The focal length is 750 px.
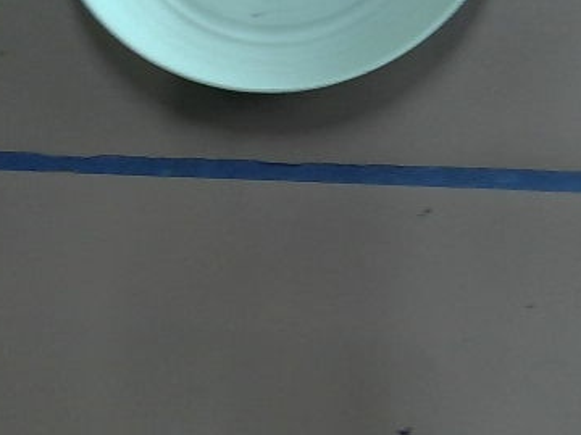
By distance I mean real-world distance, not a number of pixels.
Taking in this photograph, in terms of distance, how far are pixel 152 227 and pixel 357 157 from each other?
11.1cm

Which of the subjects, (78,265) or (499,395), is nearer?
(499,395)

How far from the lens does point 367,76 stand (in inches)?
14.63

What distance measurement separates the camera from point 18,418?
390 mm

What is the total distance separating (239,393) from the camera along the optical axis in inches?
14.78

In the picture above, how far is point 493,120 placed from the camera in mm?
363

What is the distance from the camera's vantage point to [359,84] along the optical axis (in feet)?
1.221

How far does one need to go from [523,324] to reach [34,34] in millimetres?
292

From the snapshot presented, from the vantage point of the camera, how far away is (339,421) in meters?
0.369

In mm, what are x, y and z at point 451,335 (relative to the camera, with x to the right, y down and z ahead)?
(78, 57, 363)

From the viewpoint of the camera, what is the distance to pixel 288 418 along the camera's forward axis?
0.372 meters

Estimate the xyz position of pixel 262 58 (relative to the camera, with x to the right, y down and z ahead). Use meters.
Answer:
(-0.014, -0.078, 0.363)

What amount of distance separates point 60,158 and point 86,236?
0.043m

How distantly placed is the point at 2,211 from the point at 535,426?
0.948ft

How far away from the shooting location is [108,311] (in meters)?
0.385

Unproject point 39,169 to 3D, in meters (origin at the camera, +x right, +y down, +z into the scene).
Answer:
(-0.132, -0.025, 0.392)

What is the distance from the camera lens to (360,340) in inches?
14.52

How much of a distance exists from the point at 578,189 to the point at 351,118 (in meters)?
0.115

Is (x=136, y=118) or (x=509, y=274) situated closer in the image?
(x=509, y=274)

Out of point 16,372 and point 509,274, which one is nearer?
point 509,274

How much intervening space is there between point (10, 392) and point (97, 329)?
0.188ft
